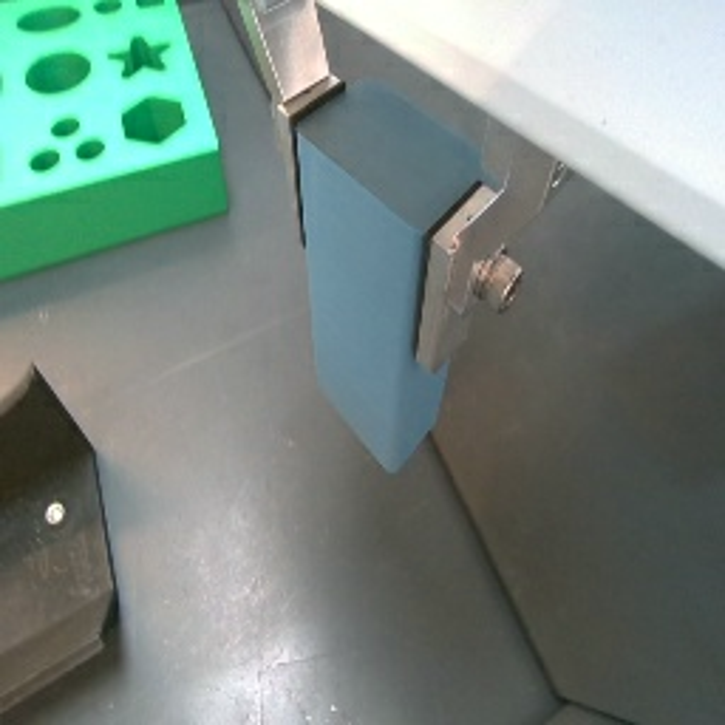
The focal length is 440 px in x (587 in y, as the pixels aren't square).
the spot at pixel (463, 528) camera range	11.1 inches.
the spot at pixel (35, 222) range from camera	12.8 inches.
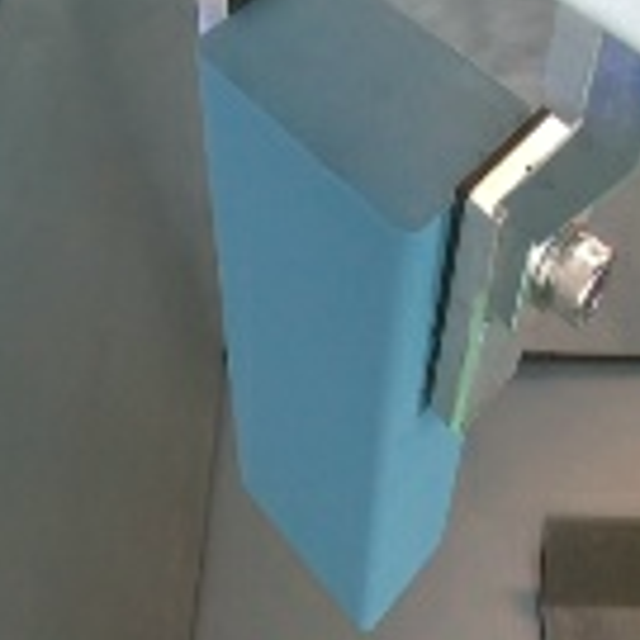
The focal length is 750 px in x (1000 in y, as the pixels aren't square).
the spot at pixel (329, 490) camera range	6.6 inches.
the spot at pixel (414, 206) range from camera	4.5 inches.
